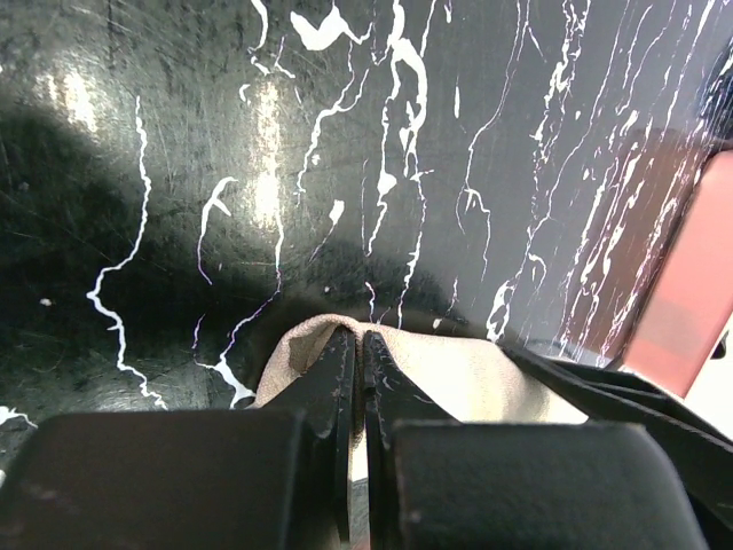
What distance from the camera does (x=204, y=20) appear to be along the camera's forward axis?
0.09 meters

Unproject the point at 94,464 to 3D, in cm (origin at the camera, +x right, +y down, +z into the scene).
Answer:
(-1.9, 1.3, 3.1)

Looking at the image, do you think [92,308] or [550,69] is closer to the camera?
[92,308]

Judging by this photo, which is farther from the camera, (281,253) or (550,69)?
(550,69)

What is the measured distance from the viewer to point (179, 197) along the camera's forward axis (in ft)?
0.33

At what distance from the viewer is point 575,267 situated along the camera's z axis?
312 mm

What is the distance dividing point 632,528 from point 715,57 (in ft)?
1.48

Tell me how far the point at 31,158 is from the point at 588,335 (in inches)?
17.27

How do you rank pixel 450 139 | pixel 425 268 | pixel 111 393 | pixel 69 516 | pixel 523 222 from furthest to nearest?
1. pixel 523 222
2. pixel 425 268
3. pixel 450 139
4. pixel 111 393
5. pixel 69 516

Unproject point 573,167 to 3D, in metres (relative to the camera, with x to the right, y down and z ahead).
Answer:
(0.112, -0.061, 0.242)

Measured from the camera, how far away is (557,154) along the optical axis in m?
0.22

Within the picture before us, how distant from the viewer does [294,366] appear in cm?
14.4

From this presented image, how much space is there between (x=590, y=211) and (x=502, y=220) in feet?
0.38

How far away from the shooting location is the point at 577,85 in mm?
209

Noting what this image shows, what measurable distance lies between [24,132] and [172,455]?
0.07 metres

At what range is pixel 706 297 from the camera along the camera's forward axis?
50.8cm

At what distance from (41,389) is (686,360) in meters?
0.64

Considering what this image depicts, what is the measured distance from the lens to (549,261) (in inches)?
10.70

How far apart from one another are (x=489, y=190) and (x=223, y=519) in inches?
7.01

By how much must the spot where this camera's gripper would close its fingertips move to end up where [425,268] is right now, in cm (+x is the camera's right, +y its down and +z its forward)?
(2.5, -2.4, 3.1)

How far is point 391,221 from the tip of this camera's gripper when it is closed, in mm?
40

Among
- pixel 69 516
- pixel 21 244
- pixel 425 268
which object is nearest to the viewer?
pixel 69 516

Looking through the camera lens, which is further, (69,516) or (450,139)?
(450,139)

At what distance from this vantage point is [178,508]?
0.03m

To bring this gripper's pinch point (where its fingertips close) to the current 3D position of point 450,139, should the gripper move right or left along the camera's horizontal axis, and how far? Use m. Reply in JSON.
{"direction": "right", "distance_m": 0.031}

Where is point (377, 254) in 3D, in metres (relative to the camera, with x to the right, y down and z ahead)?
(0.003, -0.008, 0.155)

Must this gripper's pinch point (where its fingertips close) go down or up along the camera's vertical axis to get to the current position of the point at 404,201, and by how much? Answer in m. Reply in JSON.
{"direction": "up", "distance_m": 0.046}
